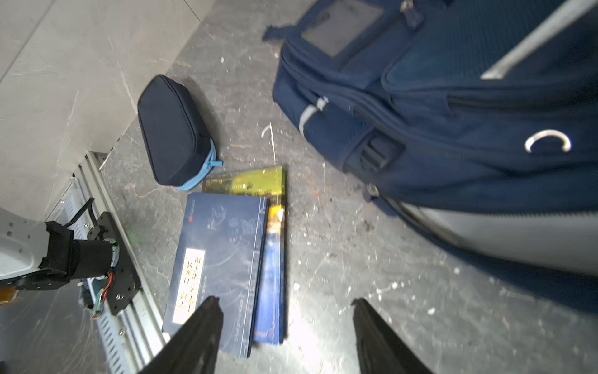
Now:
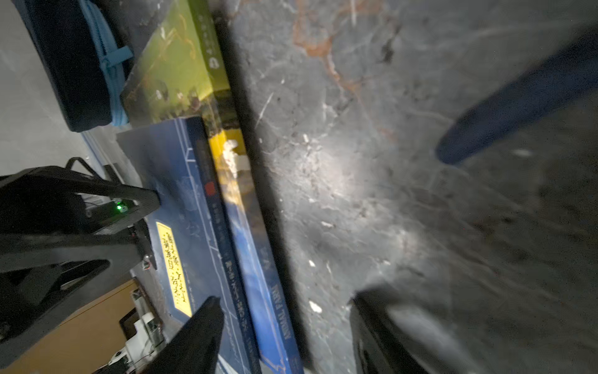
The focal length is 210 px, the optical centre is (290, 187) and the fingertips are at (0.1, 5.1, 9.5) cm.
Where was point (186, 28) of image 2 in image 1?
[277, 174]
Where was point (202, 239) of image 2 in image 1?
[249, 248]
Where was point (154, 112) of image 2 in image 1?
[234, 190]
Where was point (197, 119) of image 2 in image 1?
[268, 199]
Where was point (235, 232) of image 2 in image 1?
[267, 247]
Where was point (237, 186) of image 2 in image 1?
[280, 225]
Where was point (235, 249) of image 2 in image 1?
[265, 256]
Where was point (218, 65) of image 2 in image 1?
[282, 187]
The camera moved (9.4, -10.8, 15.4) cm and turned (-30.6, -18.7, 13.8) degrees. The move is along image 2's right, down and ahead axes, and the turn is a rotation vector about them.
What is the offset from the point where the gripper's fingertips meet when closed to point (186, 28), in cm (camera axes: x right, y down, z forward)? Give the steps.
Same point in image 1: (277, 174)
Lens distortion: small
Corrected for the turn = (277, 174) rotated by (30.6, 18.7, -13.8) degrees = (333, 37)
Parallax in x = 333 − 186 = 147 px
Pixels from centre = 333 − 290 = 43 px
Depth = (focal length × move right − pixels from centre × move ahead) ÷ parallax = (210 × 9.4 − 43 × 15.4) ÷ 147 = (1974 − 662.2) ÷ 147 = 1311.8 ÷ 147 = 8.9 cm
Right of the camera ≈ -4.4 cm
Down from the camera ≈ -6.3 cm
Offset = (right, down, depth) − fingertips = (-4.4, -6.3, 8.9) − (0.1, 5.1, 9.5) = (-4.5, -11.4, -0.6) cm
Would the fingertips close on that exact spot? no
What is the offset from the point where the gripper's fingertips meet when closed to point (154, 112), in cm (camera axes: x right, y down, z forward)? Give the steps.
Same point in image 1: (234, 190)
Lens distortion: small
Corrected for the turn = (234, 190) rotated by (30.6, 18.7, -13.8) degrees = (290, 76)
Parallax in x = 290 − 154 = 136 px
Pixels from centre = 290 − 290 = 0 px
Depth = (focal length × move right − pixels from centre × move ahead) ÷ parallax = (210 × 9.4 − 0 × 15.4) ÷ 136 = (1974 − 0) ÷ 136 = 1974 ÷ 136 = 14.5 cm
Right of the camera ≈ -9.4 cm
Down from the camera ≈ -4.8 cm
Offset = (right, down, depth) − fingertips = (-9.4, -4.8, 14.5) − (0.1, 5.1, 9.5) = (-9.5, -9.9, 5.0) cm
Would the fingertips close on that exact spot? no
